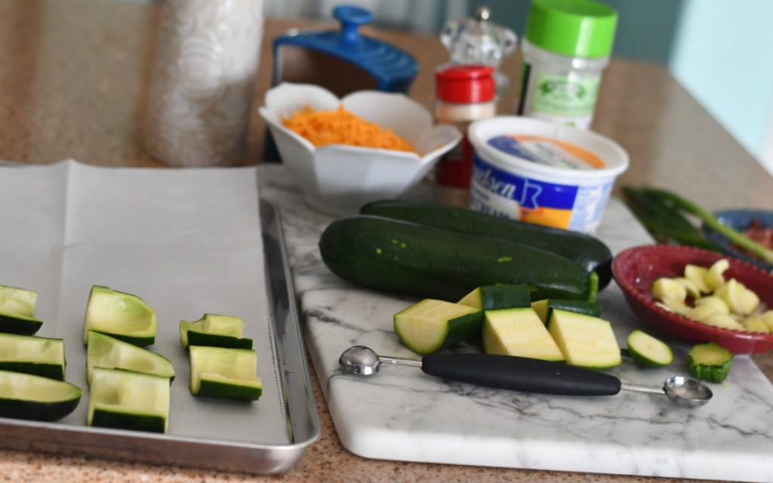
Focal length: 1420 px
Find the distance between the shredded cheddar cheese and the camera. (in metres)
1.069
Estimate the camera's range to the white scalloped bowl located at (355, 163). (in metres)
1.037
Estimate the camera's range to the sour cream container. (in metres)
1.025
